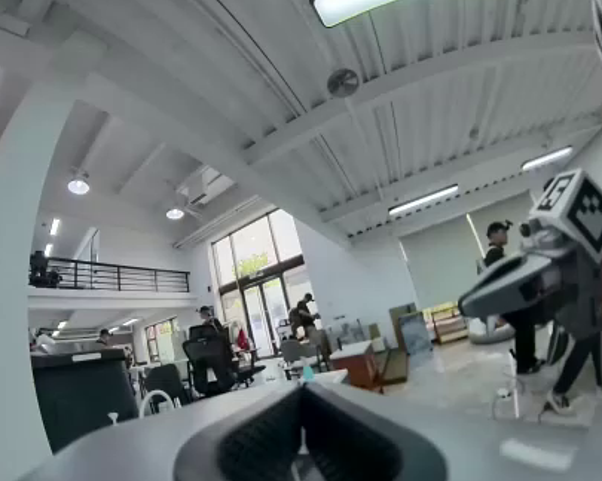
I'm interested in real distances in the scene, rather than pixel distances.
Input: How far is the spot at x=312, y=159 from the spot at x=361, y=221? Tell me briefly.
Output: About 8.3 feet, straight-line.
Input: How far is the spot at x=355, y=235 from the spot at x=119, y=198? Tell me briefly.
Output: About 21.3 feet, straight-line.
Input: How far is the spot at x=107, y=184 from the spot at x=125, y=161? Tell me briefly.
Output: About 3.5 feet, straight-line.
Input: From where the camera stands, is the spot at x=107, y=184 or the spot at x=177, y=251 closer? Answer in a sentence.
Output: The spot at x=107, y=184 is closest.
